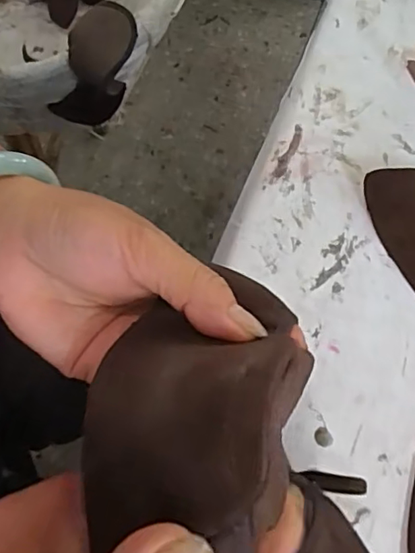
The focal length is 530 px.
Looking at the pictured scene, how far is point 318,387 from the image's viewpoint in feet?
1.054

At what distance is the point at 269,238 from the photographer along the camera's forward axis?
1.147 feet

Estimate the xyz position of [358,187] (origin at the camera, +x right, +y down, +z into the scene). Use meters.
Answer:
(0.105, -0.063, 0.364)

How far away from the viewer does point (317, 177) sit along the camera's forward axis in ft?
1.199

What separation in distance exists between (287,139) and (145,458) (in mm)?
253

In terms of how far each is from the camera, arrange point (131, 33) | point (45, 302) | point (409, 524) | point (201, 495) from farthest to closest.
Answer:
1. point (131, 33)
2. point (409, 524)
3. point (45, 302)
4. point (201, 495)

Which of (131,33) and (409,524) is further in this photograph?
(131,33)

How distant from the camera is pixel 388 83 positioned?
39.4cm

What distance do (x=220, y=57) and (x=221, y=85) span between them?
2.96 inches

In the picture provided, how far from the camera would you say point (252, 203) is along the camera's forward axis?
14.12 inches

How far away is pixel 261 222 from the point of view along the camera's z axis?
353 millimetres

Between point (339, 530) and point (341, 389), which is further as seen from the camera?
point (341, 389)

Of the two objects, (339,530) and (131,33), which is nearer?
(339,530)

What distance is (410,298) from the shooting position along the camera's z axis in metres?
0.344

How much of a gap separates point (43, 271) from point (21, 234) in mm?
18

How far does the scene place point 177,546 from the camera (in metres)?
0.160

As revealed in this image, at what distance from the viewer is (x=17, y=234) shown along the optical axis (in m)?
0.224

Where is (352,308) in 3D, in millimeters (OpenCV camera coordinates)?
(89, 16, 340)

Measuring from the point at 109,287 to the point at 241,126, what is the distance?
101.9 centimetres

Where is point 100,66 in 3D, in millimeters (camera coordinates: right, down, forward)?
(-99, -193, 461)

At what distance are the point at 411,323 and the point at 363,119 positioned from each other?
0.149 metres

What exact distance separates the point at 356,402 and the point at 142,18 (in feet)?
1.324

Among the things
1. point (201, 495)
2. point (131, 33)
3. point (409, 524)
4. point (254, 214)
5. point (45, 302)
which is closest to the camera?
point (201, 495)
